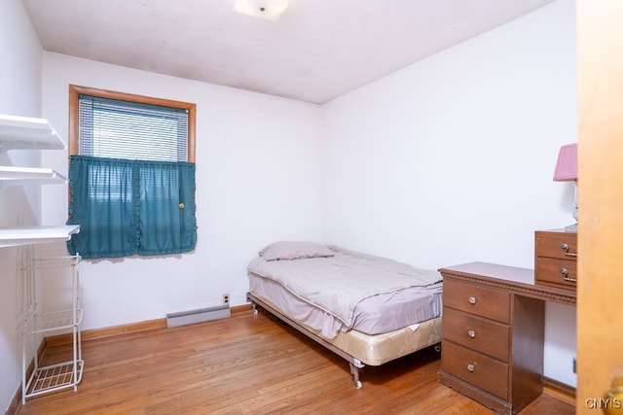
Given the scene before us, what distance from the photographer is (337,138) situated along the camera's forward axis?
157 inches

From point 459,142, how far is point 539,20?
2.98 ft

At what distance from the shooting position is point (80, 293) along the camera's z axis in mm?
2840

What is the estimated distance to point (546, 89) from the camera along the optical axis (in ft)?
6.70

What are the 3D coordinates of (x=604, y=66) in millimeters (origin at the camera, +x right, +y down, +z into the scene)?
(437, -211, 469)

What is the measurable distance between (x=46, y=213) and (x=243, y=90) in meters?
2.26

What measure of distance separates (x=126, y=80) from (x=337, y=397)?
329 cm

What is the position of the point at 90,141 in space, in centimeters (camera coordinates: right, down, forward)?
(-204, -61, 289)

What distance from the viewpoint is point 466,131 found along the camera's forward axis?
99.2 inches

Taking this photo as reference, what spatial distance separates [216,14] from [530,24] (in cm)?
214

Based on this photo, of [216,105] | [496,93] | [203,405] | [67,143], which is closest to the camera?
[203,405]

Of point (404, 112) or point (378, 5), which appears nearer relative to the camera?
point (378, 5)

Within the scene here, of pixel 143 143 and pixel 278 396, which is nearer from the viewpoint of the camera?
pixel 278 396

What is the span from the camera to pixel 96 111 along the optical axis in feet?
9.55

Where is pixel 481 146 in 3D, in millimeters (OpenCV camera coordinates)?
(1310, -473, 2416)

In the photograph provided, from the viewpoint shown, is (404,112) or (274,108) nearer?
(404,112)

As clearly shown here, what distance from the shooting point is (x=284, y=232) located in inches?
155

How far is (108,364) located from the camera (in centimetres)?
239

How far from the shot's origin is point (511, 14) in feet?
7.05

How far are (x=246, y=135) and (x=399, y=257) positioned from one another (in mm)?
2180

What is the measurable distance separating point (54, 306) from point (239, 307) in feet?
5.52

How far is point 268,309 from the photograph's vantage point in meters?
3.18

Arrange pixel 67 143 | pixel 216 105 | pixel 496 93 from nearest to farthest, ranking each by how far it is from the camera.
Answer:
pixel 496 93 → pixel 67 143 → pixel 216 105
